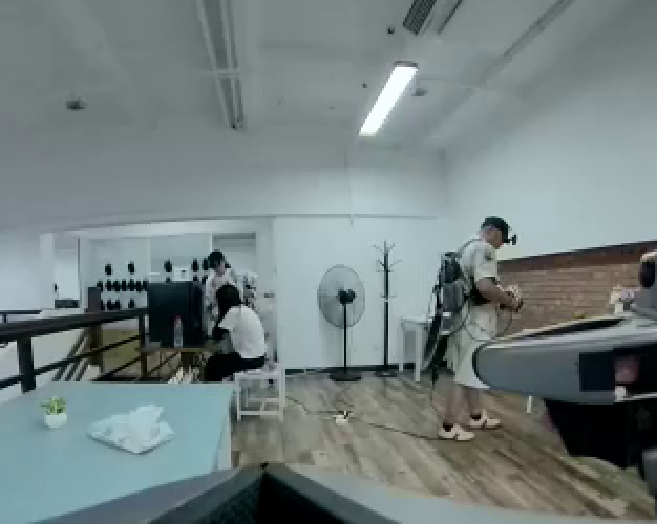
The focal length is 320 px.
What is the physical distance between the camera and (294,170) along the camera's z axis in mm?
4115

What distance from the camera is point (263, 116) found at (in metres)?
3.920

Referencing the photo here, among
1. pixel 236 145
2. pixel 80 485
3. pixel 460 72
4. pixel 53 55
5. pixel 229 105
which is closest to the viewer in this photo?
pixel 80 485

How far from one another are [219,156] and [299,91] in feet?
4.281

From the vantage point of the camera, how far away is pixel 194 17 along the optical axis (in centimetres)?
225.4

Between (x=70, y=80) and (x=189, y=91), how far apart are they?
1.331 meters

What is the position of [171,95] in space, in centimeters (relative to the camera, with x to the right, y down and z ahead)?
(-174.4, -202.9, 325.5)

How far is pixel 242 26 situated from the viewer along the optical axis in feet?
7.361

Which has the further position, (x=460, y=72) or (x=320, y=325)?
(x=320, y=325)

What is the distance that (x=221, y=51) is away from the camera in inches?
103.66

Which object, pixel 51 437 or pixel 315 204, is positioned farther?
pixel 315 204

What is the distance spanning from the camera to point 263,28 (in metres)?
2.490

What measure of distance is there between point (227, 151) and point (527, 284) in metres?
3.874

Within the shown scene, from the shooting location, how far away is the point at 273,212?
13.125ft

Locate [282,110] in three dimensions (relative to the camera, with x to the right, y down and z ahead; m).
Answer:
(-0.518, -1.917, 3.817)

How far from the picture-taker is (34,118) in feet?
9.206

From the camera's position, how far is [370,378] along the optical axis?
12.393 ft

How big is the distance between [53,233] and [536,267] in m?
6.160

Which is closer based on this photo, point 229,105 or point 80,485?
point 80,485

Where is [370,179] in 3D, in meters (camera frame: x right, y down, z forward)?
(0.575, -1.112, 4.325)

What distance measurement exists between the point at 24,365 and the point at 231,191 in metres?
3.327

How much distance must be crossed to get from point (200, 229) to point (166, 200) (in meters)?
1.609

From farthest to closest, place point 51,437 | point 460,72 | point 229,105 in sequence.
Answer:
point 229,105, point 460,72, point 51,437
